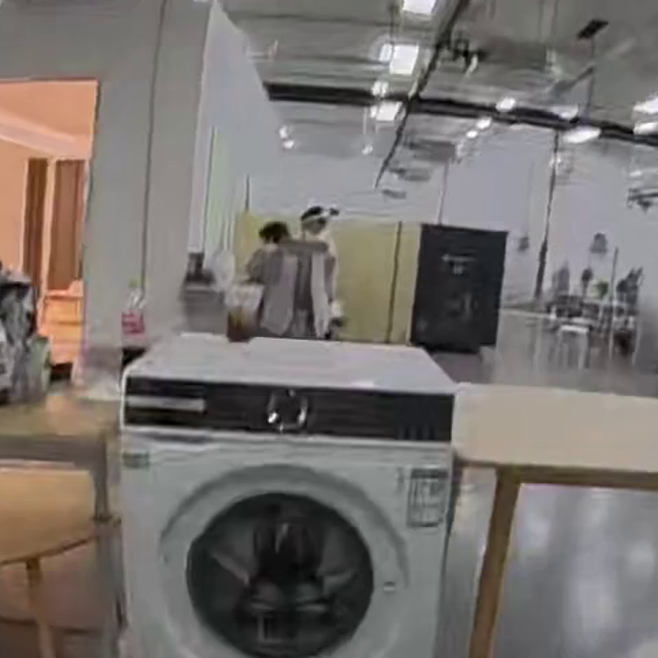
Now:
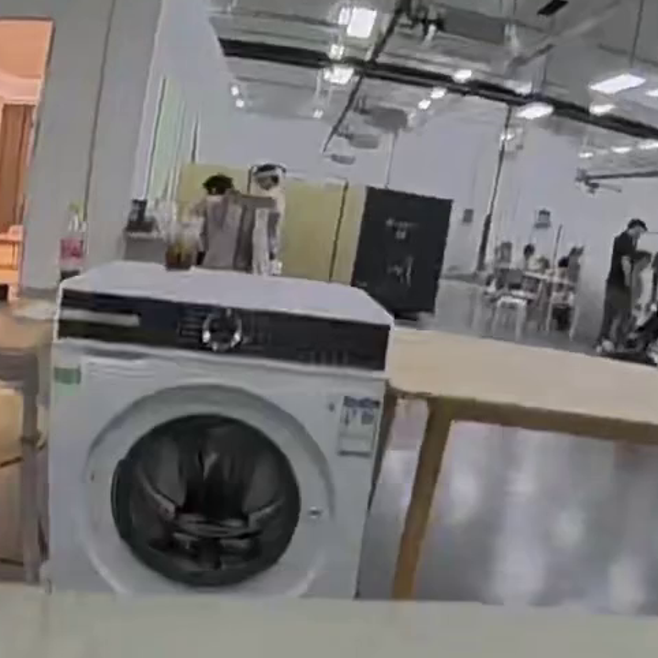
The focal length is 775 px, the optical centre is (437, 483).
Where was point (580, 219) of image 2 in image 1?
[636, 240]
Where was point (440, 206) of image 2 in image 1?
[495, 238]
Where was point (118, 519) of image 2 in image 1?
[194, 596]
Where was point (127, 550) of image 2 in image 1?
[205, 626]
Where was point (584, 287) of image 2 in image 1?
[644, 310]
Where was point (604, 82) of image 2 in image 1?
[648, 101]
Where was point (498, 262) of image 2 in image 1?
[557, 290]
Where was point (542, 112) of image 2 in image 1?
[589, 135]
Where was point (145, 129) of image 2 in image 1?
[197, 179]
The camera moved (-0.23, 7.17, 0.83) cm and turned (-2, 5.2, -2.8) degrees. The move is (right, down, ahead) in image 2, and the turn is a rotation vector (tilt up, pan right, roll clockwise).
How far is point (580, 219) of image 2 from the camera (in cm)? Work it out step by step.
Match in image 1: (636, 240)
Lens distortion: too large to triangulate
Estimated depth: about 732.4 cm
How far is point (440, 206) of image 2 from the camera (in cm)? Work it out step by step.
Match in image 1: (495, 238)
Lens distortion: too large to triangulate
Estimated depth: about 757.4 cm
